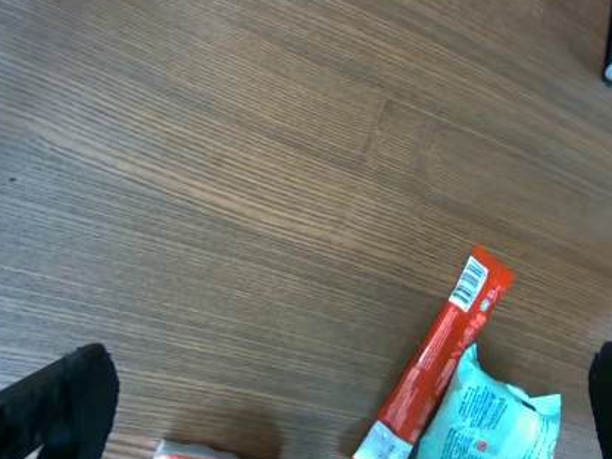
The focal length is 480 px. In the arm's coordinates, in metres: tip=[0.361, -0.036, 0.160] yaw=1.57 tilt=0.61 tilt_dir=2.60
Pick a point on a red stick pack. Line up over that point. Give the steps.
Red stick pack: pixel (483, 283)
Spot straight below the gripper: (245, 280)
Gap right in the image ≈ 0.151 m
Gap up in the image ≈ -0.006 m
Image right, in the arm's axes = (cos(yaw), sin(yaw)) = (cos(1.57), sin(1.57)) = (0.001, 1.000)
Image up, in the arm's axes = (-sin(yaw), cos(yaw)) = (-1.000, 0.001)
Move = gap right · image right + gap up · image up = 0.151 · (0.001, 1.000) + (-0.006) · (-1.000, 0.001) = (0.006, 0.151) m
Goal = tip + move = (0.361, -0.036) + (0.006, 0.151) = (0.367, 0.115) m
Length of the move = √(0.006² + 0.151²) = 0.151 m
Lined up already (within 0.02 m)? 0.151 ≥ 0.02, so no
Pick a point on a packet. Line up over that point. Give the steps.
Packet: pixel (496, 427)
Spot straight below the gripper: (245, 280)
Gap right in the image ≈ 0.137 m
Gap up in the image ≈ -0.084 m
Image right, in the arm's axes = (cos(yaw), sin(yaw)) = (cos(1.57), sin(1.57)) = (0.001, 1.000)
Image up, in the arm's axes = (-sin(yaw), cos(yaw)) = (-1.000, 0.001)
Move = gap right · image right + gap up · image up = 0.137 · (0.001, 1.000) + (-0.084) · (-1.000, 0.001) = (0.084, 0.137) m
Goal = tip + move = (0.361, -0.036) + (0.084, 0.137) = (0.445, 0.101) m
Length of the move = √(0.084² + 0.137²) = 0.161 m
Lined up already (within 0.02 m)? 0.161 ≥ 0.02, so no
